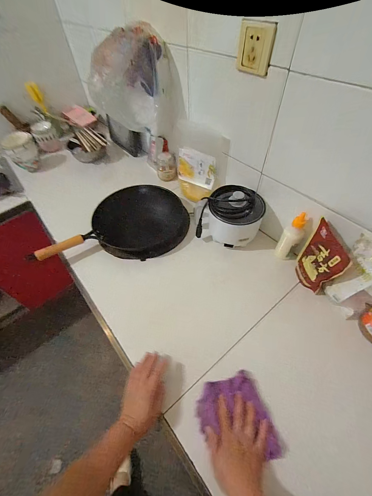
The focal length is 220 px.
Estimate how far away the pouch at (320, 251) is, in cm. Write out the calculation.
Edges: (338, 233), (303, 286)
Actual size ≈ 17.1 cm
Size in pixels = sqrt((338 - 303)^2 + (286 - 233)^2) = 64 px
Distance = focal length * actual size / size in pixels = 220 * 17.1 / 64 = 58.8 cm
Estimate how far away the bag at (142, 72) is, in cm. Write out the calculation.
Edges: (138, 20), (138, 132)
Actual size ≈ 38.0 cm
Size in pixels = 132 - 20 = 112 px
Distance = focal length * actual size / size in pixels = 220 * 38.0 / 112 = 74.6 cm
